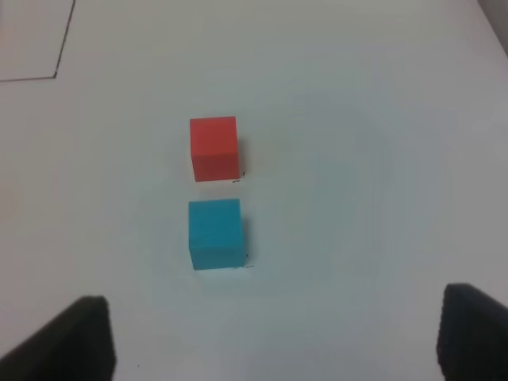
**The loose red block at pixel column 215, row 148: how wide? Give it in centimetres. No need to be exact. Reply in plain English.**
The loose red block at pixel column 215, row 148 is approximately 4cm in width.

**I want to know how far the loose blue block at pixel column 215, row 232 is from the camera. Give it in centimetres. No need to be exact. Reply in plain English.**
The range from the camera to the loose blue block at pixel column 215, row 232 is 36cm.

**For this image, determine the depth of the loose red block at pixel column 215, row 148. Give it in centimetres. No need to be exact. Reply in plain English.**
Looking through the camera, the loose red block at pixel column 215, row 148 is about 40cm away.

